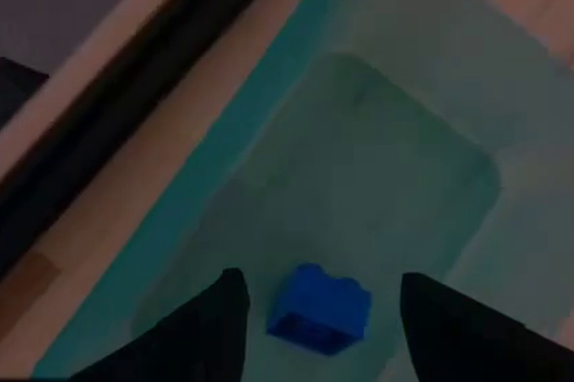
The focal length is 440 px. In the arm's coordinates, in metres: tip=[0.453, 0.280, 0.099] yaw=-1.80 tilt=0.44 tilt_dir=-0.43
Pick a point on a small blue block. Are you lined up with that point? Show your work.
Small blue block: pixel (319, 316)
Spot straight below the gripper: (306, 281)
Offset right in the picture: about 0.004 m
Offset up in the picture: about -0.012 m
Picture right, in the arm's axes = (cos(yaw), sin(yaw)) = (cos(-1.80), sin(-1.80)) = (-0.227, -0.974)
Picture up, in the arm's axes = (-sin(yaw), cos(yaw)) = (0.974, -0.227)
Move = offset right * picture right + offset up * picture up = 0.004 * (-0.227, -0.974) + (-0.012) * (0.974, -0.227) = (-0.013, -0.001) m
New position = tip + move = (0.453, 0.280) + (-0.013, -0.001) = (0.440, 0.279) m
Length of the move = sqrt((-0.013)^2 + (-0.001)^2) = 0.013 m
Lined up (within 0.02 m)? 0.013 < 0.02, so yes
